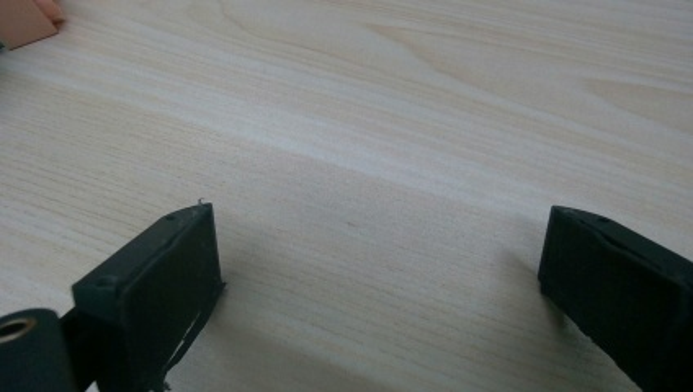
Along the camera's viewing axis, pixel (278,33) is fifteen centimetres out.
The image puts pixel (278,302) at a depth of ten centimetres.
Measured from the camera, pixel (397,216) is eleven centimetres away.
The camera's distance to pixel (425,250) comes out to ten centimetres.
The vector from pixel (502,224) to pixel (278,33) has a length of twelve centimetres.
Between pixel (87,79) and pixel (278,316), the one more in the foreground is pixel (278,316).
A string stretched from pixel (278,302) to pixel (87,79) would measure twelve centimetres.
